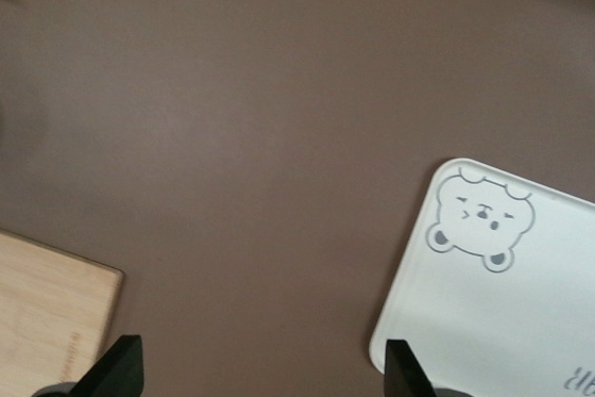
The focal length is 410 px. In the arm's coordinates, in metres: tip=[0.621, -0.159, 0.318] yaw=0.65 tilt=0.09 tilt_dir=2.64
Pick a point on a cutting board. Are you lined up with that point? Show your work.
Cutting board: at (30, 304)
Spot straight below the gripper: (292, 255)
Offset right in the picture ≈ -0.315 m
Offset up in the picture ≈ -0.052 m
Picture right, in the arm's axes = (cos(yaw), sin(yaw)) = (cos(0.65), sin(0.65)) = (0.796, 0.605)
Picture up, in the arm's axes = (-sin(yaw), cos(yaw)) = (-0.605, 0.796)
Move = offset right × picture right + offset up × picture up = -0.315 × (0.796, 0.605) + (-0.052) × (-0.605, 0.796) = (-0.219, -0.232) m
Goal = tip + move = (0.621, -0.159) + (-0.219, -0.232) = (0.402, -0.391) m
Length of the move = √((-0.219)² + (-0.232)²) = 0.319 m
Lined up (within 0.02 m)? 0.319 ≥ 0.02, so no
